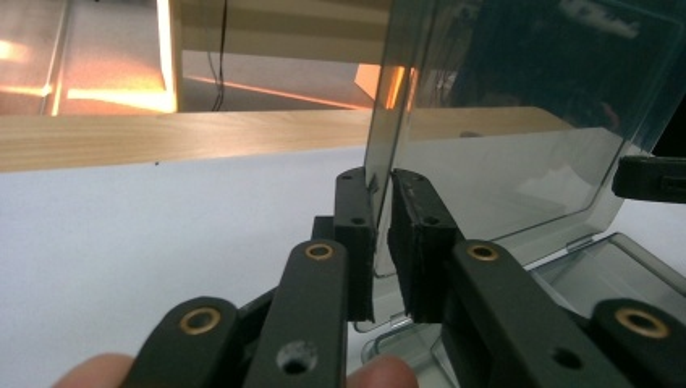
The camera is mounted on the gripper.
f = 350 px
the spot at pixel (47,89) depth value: 1.5 meters.
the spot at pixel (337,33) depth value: 1.5 meters.
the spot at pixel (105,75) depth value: 1.7 meters.
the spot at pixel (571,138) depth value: 0.2 meters.
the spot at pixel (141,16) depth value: 2.4 meters.
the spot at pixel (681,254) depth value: 0.3 meters.
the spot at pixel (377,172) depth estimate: 0.1 meters.
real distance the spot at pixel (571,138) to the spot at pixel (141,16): 2.9 meters.
